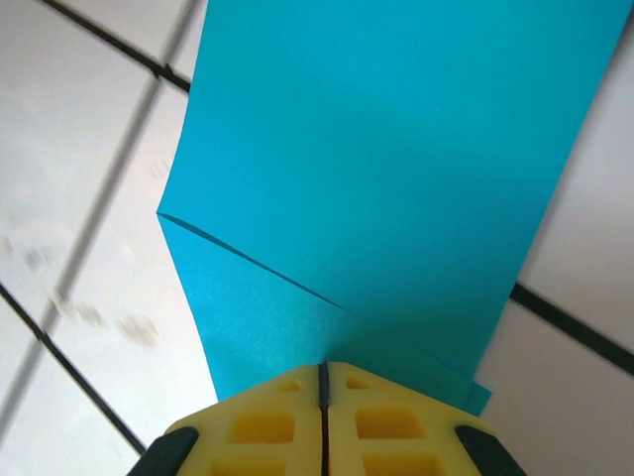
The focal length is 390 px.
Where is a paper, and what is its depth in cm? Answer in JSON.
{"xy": [396, 169], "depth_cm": 8.8}
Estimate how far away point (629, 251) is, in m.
0.072
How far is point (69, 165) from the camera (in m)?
0.131
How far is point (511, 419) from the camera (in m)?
0.080
